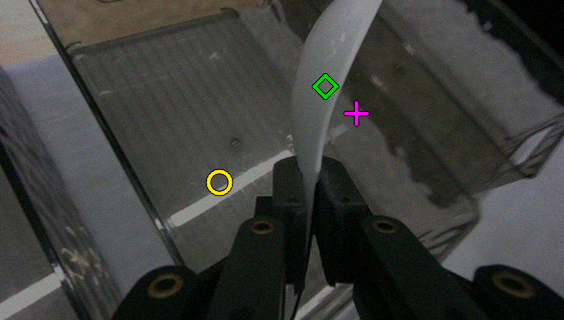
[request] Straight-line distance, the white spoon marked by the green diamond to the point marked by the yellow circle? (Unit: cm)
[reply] approx. 13.8cm
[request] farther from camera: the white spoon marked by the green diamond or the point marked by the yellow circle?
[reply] the point marked by the yellow circle
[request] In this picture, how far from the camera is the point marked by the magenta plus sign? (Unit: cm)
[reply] approx. 27.1cm
